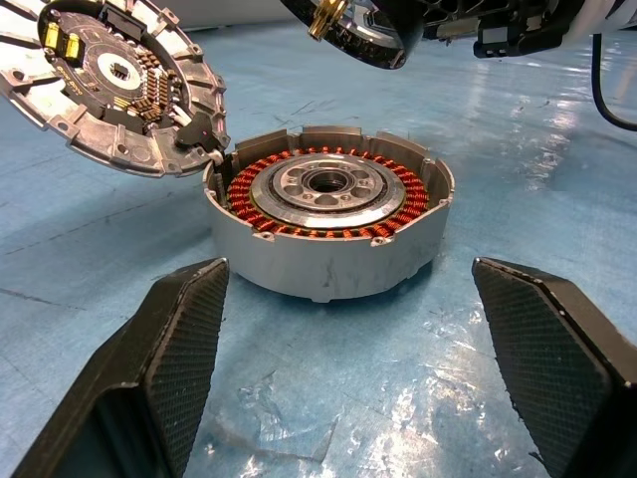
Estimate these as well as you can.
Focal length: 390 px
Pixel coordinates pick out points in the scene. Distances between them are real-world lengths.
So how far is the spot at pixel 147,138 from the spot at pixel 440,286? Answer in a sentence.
The distance from the spot at pixel 147,138 to the spot at pixel 440,286 is 11.8 centimetres.
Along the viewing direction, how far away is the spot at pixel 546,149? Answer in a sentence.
The spot at pixel 546,149 lies at roughly 25.6 centimetres from the camera.
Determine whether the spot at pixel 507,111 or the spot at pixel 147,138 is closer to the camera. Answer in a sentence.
Of the two, the spot at pixel 507,111 and the spot at pixel 147,138, the one nearest the camera is the spot at pixel 147,138.
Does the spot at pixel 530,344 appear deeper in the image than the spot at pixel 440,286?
no
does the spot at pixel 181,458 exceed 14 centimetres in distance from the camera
no
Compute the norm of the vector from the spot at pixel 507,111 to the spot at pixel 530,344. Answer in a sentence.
Measured in 3D, the distance from the spot at pixel 507,111 to the spot at pixel 530,344 is 30.0 centimetres.
